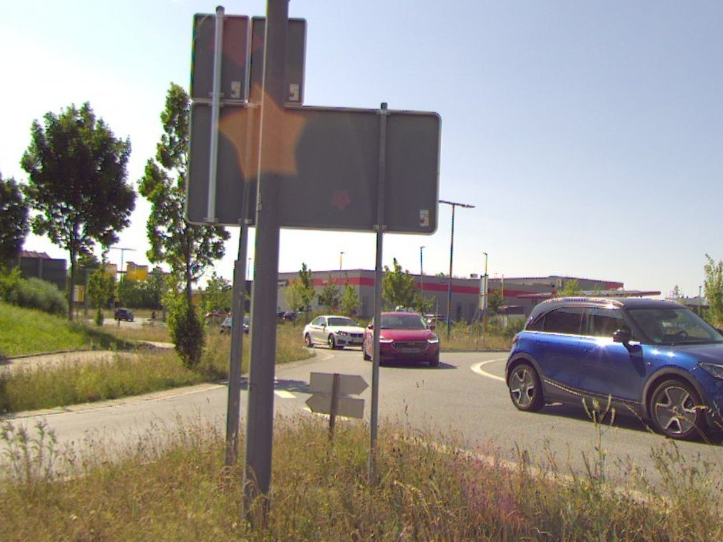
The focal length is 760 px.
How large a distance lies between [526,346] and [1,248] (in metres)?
42.6

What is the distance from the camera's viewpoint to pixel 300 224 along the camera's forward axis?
18.8 feet

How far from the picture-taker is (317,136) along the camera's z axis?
5747 millimetres

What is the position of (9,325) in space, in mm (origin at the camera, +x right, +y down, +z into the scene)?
(-9419, 1427, 20976)

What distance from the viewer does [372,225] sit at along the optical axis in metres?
5.58

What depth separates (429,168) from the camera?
575 cm

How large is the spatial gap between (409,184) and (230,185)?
1.35 meters

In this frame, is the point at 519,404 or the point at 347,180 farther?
the point at 519,404

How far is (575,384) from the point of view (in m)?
9.95

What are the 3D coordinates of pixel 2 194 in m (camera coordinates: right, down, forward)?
(-20.94, -4.31, 45.93)

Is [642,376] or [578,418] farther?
[578,418]

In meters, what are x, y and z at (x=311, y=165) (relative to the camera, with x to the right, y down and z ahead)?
(-0.37, -0.76, 5.78)

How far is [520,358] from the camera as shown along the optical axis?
1096cm

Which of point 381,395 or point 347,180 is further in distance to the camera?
point 381,395

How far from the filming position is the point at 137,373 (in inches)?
543

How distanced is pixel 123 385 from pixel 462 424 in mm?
6624

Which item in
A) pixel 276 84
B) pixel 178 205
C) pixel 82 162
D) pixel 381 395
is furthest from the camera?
pixel 82 162

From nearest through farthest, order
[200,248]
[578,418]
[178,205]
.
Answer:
[178,205], [578,418], [200,248]

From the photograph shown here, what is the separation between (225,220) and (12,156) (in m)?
24.2

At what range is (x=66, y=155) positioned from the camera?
88.4ft

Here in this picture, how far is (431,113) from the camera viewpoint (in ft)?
18.9

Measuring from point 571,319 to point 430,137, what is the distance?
5.59 m

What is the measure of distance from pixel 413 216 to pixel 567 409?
5.77m
